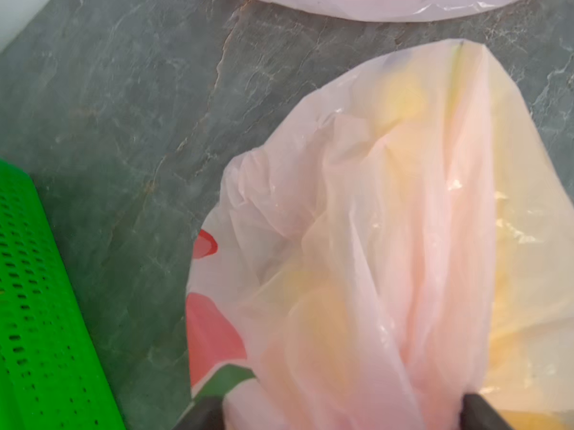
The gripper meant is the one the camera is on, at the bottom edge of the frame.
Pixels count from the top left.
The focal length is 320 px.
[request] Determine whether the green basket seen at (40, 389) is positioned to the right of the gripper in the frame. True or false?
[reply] false
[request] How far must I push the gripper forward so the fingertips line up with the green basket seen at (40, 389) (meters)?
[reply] The forward offset of the green basket seen at (40, 389) from the gripper's fingertips along the gripper's axis is 0.070 metres.
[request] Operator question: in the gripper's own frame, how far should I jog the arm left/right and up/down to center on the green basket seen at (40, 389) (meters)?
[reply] To center the green basket seen at (40, 389) on the tool axis, the gripper moves 0.175 metres left and 0.077 metres down.
